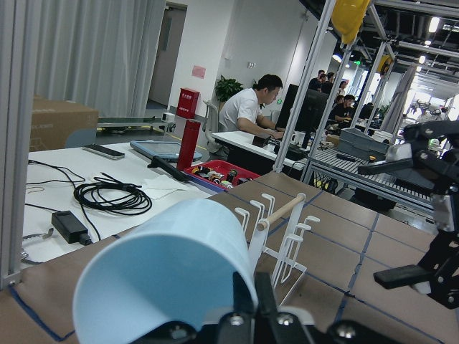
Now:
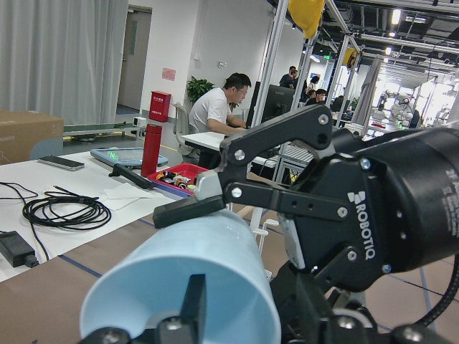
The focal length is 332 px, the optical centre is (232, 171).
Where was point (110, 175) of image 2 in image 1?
[148, 166]
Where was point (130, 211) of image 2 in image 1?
[168, 201]
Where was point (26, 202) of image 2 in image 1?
[75, 185]
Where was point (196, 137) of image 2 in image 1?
[226, 135]
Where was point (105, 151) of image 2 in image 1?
[143, 143]
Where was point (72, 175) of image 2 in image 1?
[114, 164]
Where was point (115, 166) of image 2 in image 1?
[154, 158]
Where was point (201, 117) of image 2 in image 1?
[231, 116]
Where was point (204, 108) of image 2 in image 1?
[234, 107]
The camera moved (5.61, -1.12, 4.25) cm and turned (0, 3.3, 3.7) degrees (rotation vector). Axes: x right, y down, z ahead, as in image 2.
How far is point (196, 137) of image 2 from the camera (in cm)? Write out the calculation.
Match in image 1: (226, 135)
Lens distortion: small
Without the rotation = (226, 135) rotated by (0, -3.3, -3.7) degrees = (205, 136)
Parallax in x = 205 - 196 = 9 px, too small to triangulate
Estimated depth ~ 228.4 cm
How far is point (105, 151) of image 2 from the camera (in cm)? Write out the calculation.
Match in image 1: (143, 143)
Lens distortion: small
Without the rotation = (143, 143) rotated by (0, -3.3, -3.7) degrees = (121, 149)
Parallax in x = 121 - 105 = 16 px
Pixels from centre = 121 - 232 = -111 px
Depth = (focal length * move right - pixels from centre * move ahead) / parallax = (332 * 5.61 - (-111) * 4.25) / 16 = (1862.52 - (-471.75)) / 16 = 2334.27 / 16 = 145.9 cm
